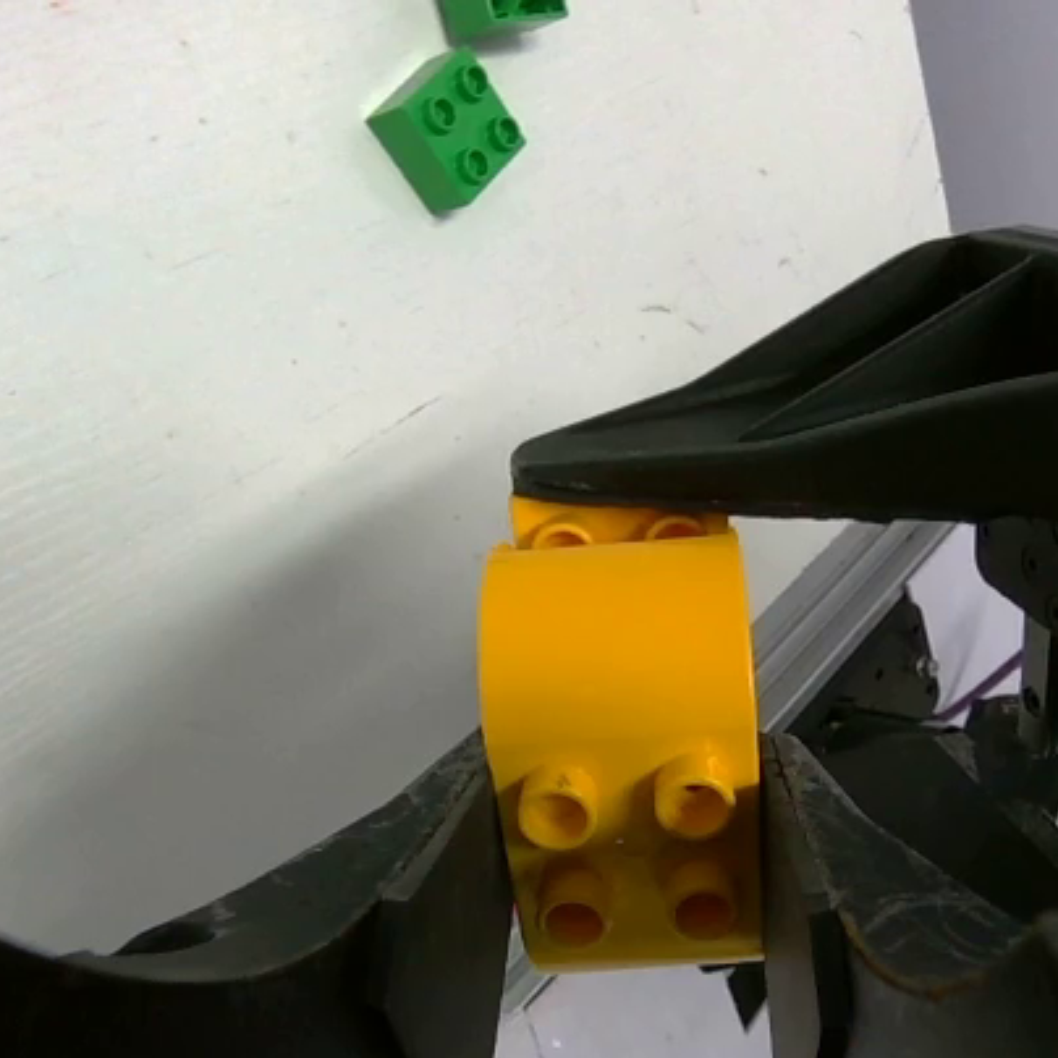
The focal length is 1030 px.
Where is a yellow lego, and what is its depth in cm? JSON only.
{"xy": [621, 682], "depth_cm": 12.3}
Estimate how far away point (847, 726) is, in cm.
49.4
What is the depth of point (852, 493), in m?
0.125
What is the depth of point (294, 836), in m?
0.304
